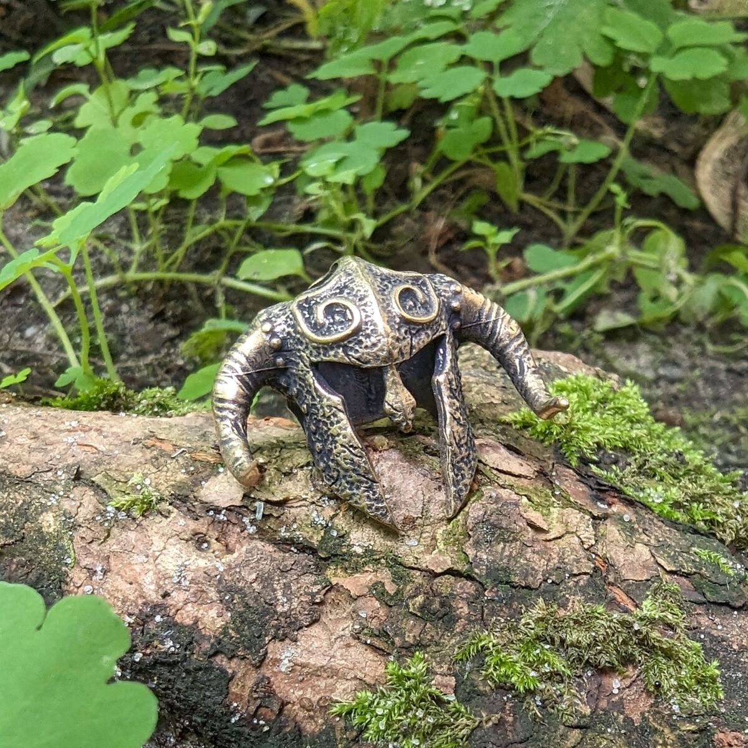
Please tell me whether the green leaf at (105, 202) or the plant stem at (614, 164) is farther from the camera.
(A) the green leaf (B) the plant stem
(B)
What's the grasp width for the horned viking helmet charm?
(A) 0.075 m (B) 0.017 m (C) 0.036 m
(C)
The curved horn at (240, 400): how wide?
0.004 m.
